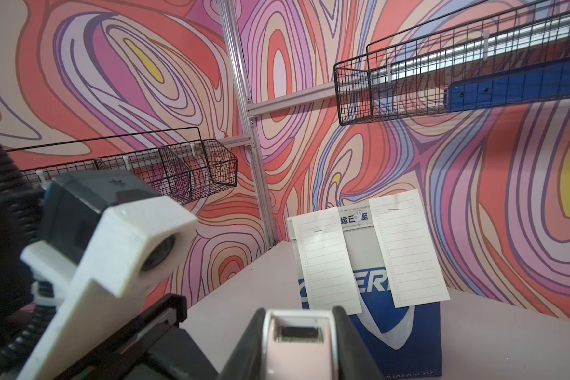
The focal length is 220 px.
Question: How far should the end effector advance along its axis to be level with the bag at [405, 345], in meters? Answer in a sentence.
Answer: Projected onto the approach axis, the distance from the fingertips to the bag at [405, 345] comes to 0.136 meters.

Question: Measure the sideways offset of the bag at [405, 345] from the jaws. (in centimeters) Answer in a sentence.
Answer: In the left-right direction, the bag at [405, 345] is displaced from the claw by 15.2 centimeters to the right.

